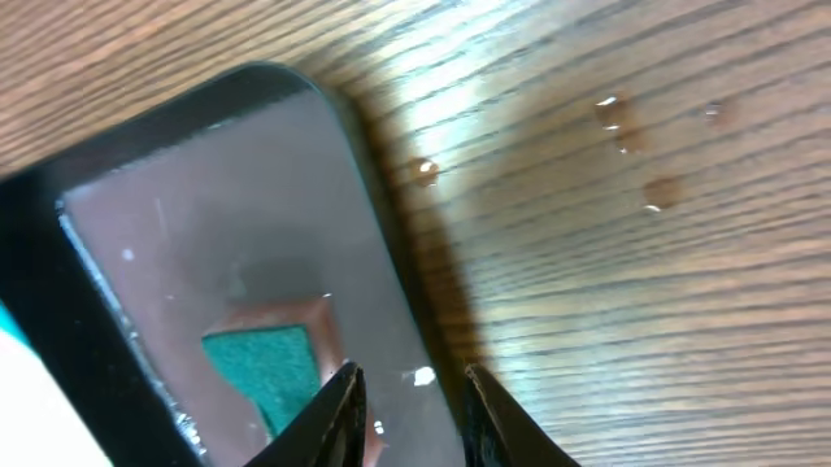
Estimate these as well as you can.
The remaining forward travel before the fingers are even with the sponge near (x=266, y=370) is 7 centimetres.
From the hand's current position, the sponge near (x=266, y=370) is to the left.
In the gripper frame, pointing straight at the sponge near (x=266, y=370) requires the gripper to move down.
